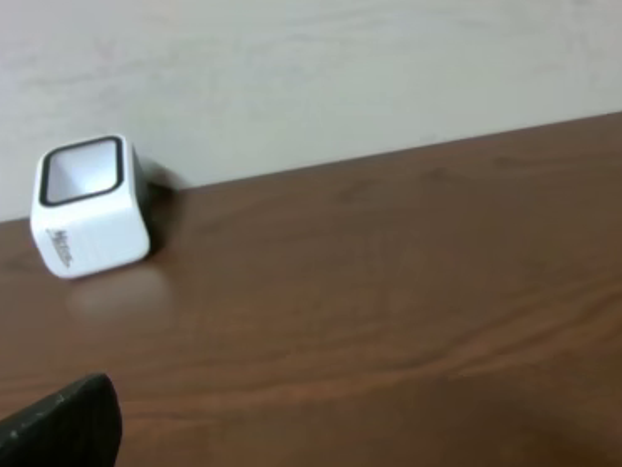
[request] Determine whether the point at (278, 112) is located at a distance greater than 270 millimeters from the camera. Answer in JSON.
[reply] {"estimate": true}
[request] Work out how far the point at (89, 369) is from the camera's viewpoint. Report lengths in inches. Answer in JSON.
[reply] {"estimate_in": 16.0}
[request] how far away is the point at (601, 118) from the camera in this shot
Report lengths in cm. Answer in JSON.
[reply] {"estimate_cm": 58.7}
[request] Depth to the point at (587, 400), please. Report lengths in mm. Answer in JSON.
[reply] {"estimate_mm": 280}
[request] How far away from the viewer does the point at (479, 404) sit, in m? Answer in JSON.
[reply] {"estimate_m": 0.296}
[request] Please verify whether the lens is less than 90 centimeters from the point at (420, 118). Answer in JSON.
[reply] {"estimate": true}
